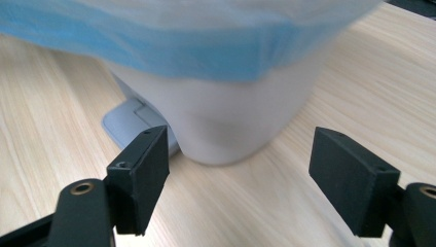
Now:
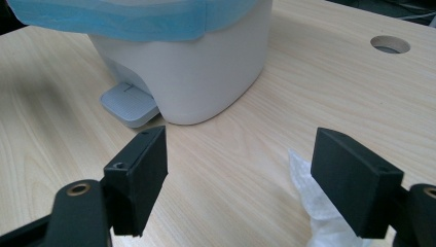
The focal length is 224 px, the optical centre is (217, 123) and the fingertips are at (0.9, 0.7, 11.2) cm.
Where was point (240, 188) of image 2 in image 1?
out of view
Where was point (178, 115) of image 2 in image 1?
[202, 155]
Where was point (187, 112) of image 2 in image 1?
[216, 153]
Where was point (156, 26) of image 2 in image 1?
[199, 59]
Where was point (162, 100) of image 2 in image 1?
[185, 138]
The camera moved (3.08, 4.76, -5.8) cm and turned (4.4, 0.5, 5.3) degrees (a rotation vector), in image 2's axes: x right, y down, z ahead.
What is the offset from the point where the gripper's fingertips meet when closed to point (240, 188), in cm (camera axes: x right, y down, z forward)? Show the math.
In image 1: out of view, so can't triangulate
Depth: about 19.7 cm
Right of the camera = (x - centre x) * depth / focal length = (240 - 217) * 19.7 / 224 = 2.0 cm
Down from the camera = (y - centre y) * depth / focal length = (188 - 123) * 19.7 / 224 = 5.7 cm
Offset = (right, down, depth) - fingertips = (2.0, 5.7, 19.7) - (0.9, 0.7, 11.2) = (1.1, 5.0, 8.5) cm
Between the fingers? no
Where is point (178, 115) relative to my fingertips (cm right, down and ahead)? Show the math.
In image 1: (202, 155)
Lens distortion: small
Corrected for the turn = (202, 155) rotated by (-4.4, -0.5, -5.3) degrees = (204, 174)
Disparity in y = 174 - 115 = 59 px
Pixels from centre = 174 - 123 = 51 px
Depth = (focal length * move down - pixels from centre * move ahead) / disparity = (224 * 4.76 - 51 * (-5.8)) / 59 = (1066.24 - (-295.8)) / 59 = 1362.04 / 59 = 23.1 cm
Right of the camera = (x - centre x) * depth / focal length = (178 - 217) * 23.1 / 224 = -4.0 cm
Down from the camera = (y - centre y) * depth / focal length = (115 - 123) * 23.1 / 224 = -0.8 cm
Offset = (right, down, depth) - fingertips = (-4.0, -0.8, 23.1) - (0.9, 0.7, 11.2) = (-4.9, -1.5, 11.9) cm
Between the fingers? no
